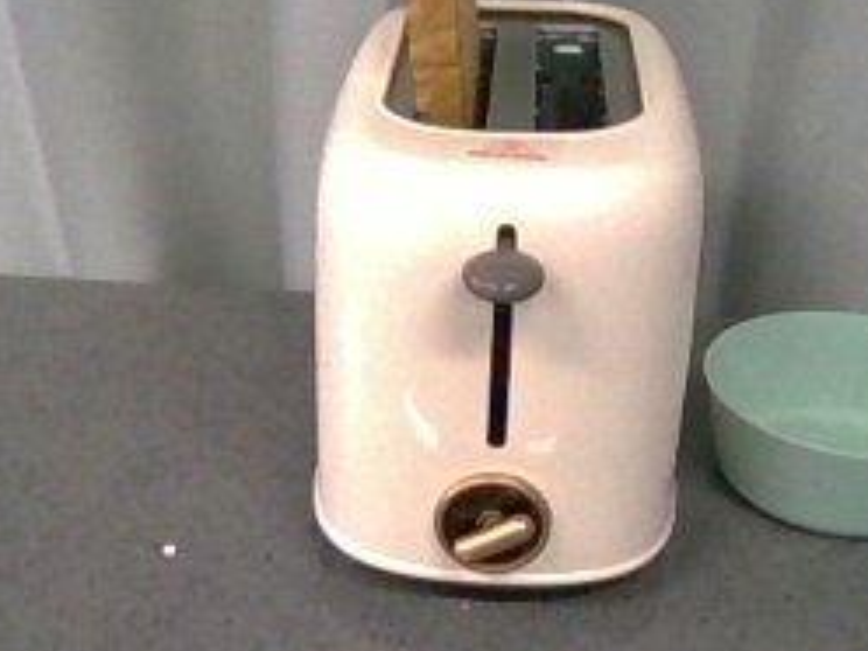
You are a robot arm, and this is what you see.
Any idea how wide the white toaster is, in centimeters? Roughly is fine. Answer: 12
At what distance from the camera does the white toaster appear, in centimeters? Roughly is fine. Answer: 43
